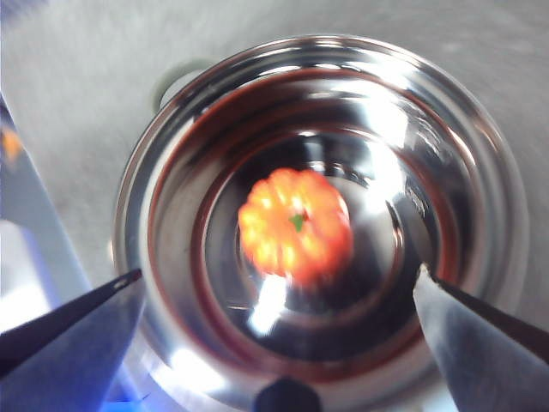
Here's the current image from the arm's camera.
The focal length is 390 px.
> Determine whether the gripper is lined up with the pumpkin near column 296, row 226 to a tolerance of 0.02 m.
No
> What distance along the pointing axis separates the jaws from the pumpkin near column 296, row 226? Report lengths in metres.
0.128 m
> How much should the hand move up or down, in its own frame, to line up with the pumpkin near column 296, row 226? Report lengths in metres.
Down: 0.038 m
